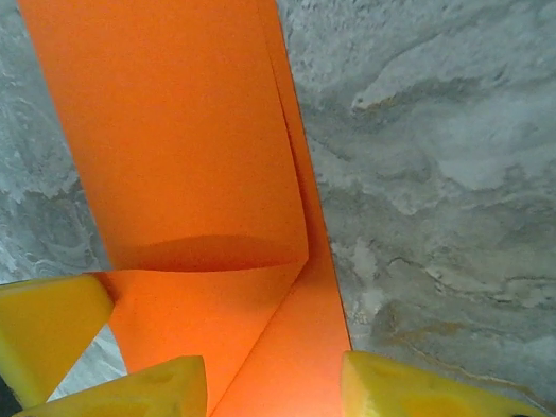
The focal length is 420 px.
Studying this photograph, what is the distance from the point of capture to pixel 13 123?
17.6cm

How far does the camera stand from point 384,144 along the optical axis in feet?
0.26

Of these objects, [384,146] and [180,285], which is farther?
[180,285]

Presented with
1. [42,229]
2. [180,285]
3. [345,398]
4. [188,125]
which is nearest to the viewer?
[345,398]

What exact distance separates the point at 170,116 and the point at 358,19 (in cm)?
5.8

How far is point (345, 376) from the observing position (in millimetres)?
87

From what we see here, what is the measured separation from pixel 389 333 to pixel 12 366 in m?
0.10

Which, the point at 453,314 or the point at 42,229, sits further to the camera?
the point at 42,229

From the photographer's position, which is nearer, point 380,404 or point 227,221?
point 380,404

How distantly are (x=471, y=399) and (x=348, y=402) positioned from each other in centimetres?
2.6

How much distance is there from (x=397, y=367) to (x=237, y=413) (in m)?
0.08

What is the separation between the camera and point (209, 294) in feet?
0.40

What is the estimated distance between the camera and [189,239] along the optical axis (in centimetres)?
12.4

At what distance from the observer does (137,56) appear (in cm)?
11.2

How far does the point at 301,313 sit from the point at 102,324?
70mm

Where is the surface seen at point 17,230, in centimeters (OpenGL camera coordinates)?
(-13.9, -1.2, -21.6)

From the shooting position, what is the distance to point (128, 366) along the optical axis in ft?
0.57

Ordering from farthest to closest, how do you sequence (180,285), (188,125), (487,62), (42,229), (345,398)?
(42,229) > (180,285) > (188,125) > (345,398) > (487,62)

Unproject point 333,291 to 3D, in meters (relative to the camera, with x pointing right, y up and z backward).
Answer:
(0.013, -0.020, -0.098)

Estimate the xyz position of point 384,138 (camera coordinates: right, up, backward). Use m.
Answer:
(0.020, 0.013, -0.079)

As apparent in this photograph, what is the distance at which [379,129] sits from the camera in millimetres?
79

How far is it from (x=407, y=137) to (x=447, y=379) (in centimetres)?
4.5

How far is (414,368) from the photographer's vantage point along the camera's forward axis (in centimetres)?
8.0
